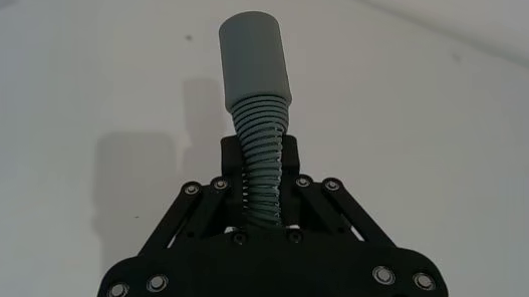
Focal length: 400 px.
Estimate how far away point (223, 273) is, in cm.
10.7
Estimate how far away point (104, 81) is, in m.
0.264
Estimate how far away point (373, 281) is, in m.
0.106
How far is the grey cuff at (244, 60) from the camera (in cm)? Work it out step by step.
True size ≈ 2.8 cm
Opposite edges: (222, 64), (284, 55)
Size in pixels = sqrt((284 - 222)^2 + (64 - 55)^2) = 63 px
Distance = focal length * true size / size in pixels = 400 * 2.8 / 63 = 17.8 cm
